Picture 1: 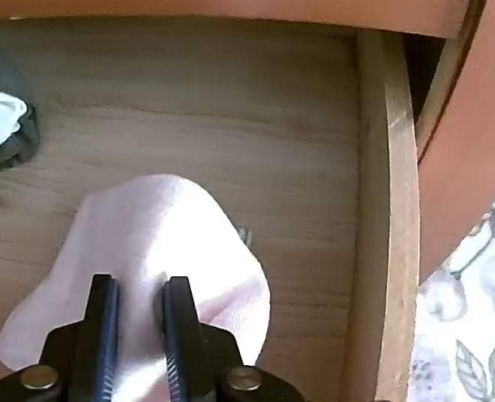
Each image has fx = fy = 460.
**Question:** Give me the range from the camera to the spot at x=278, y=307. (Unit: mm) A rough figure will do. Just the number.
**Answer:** 203

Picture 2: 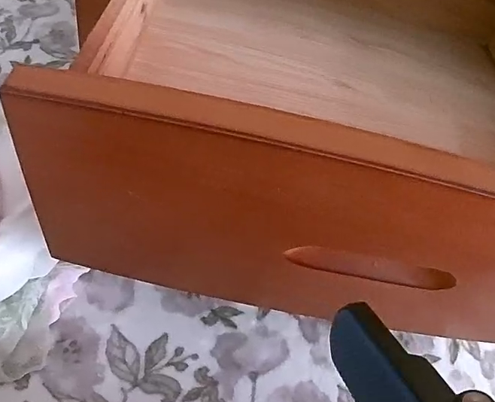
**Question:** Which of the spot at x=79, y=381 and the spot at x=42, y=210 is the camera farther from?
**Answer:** spot at x=79, y=381

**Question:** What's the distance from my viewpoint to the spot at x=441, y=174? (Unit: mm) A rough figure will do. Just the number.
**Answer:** 177

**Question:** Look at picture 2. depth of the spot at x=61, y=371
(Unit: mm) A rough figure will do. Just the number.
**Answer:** 345

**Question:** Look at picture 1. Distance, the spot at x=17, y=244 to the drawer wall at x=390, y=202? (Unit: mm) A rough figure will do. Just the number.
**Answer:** 175

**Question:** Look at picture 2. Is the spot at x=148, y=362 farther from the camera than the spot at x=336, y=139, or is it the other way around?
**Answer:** spot at x=148, y=362

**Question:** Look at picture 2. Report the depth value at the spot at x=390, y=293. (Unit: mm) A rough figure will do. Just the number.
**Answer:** 259

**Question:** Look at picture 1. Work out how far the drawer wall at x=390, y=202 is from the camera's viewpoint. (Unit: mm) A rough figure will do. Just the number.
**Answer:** 165

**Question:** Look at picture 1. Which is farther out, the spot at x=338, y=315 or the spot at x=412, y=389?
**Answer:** spot at x=412, y=389

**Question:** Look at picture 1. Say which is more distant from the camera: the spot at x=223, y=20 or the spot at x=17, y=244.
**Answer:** spot at x=223, y=20

